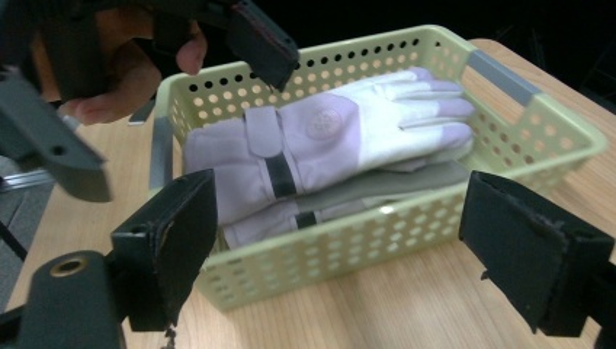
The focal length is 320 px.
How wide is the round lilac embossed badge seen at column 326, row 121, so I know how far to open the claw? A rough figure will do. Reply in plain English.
My estimate is 28 millimetres.
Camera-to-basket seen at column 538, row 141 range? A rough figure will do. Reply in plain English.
246 millimetres.
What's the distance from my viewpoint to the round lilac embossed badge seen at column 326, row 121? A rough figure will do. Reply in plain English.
About 253 millimetres from the camera.
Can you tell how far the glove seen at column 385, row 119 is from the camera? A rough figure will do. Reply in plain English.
249 millimetres, roughly.
